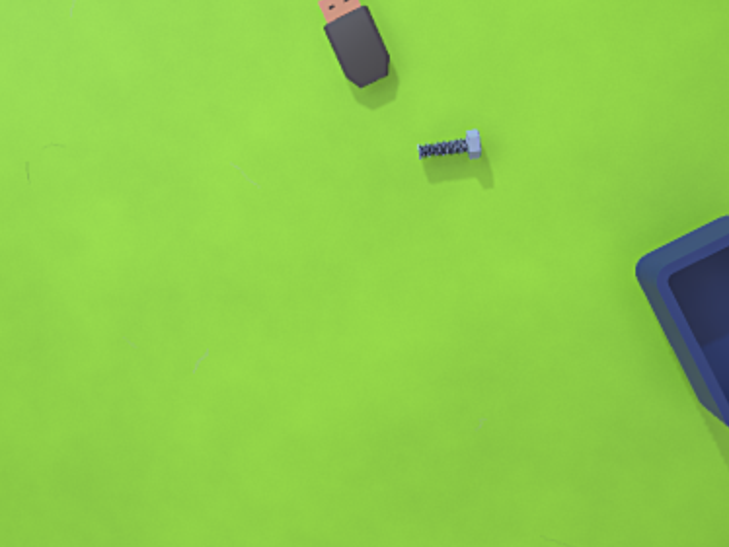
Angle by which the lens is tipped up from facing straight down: 10 degrees
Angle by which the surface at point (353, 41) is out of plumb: 90 degrees
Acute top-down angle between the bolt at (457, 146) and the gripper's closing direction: 8 degrees
